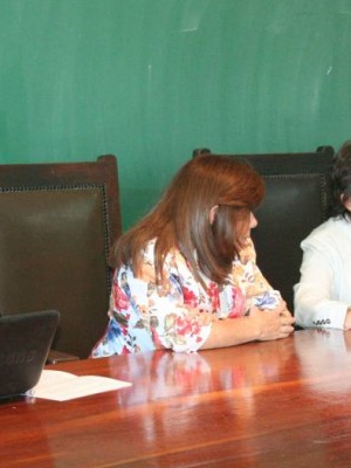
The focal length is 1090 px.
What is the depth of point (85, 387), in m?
2.13
